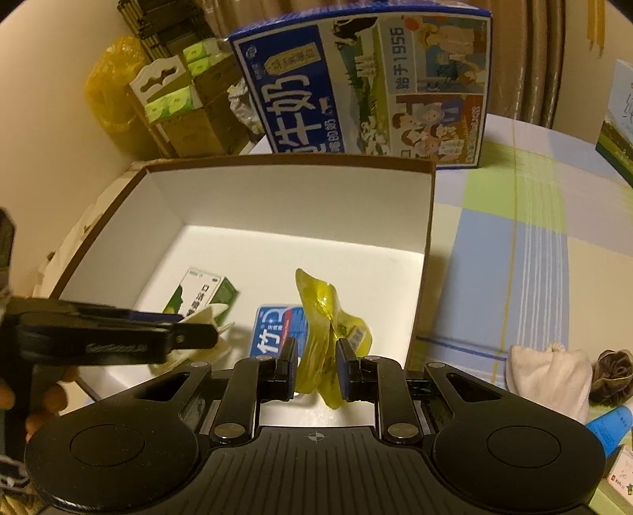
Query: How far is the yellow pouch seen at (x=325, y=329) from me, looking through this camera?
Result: Close to 13.7 centimetres.
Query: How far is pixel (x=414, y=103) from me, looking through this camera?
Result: Close to 28.8 centimetres.
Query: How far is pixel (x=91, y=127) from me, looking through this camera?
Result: Close to 104.8 centimetres.
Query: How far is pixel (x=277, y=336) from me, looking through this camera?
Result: Close to 24.3 centimetres.
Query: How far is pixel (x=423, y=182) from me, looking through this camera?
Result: Close to 22.0 centimetres.
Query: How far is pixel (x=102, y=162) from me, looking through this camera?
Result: Close to 119.4 centimetres.
